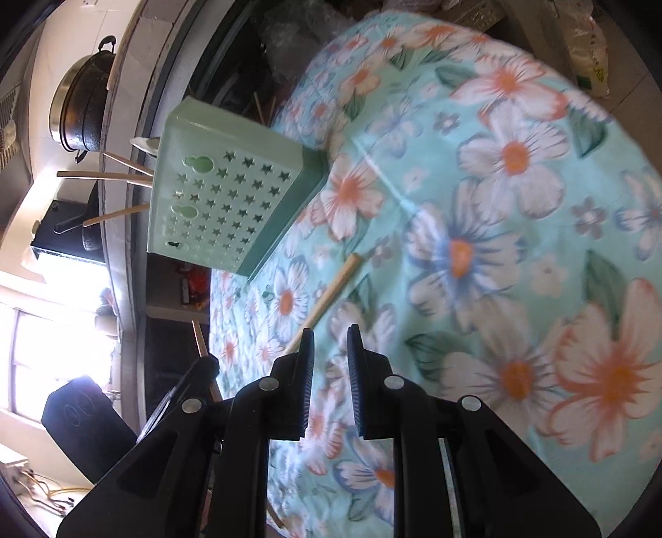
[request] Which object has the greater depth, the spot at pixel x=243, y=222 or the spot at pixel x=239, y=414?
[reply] The spot at pixel x=243, y=222.
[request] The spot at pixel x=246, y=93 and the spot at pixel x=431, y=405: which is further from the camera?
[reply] The spot at pixel x=246, y=93.
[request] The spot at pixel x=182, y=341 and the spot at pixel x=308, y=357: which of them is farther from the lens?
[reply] The spot at pixel x=182, y=341.
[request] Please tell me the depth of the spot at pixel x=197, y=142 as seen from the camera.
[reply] 0.155 m.
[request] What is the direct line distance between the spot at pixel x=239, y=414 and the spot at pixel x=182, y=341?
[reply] 1.576 m.
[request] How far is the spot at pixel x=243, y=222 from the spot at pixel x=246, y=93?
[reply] 0.607 m.
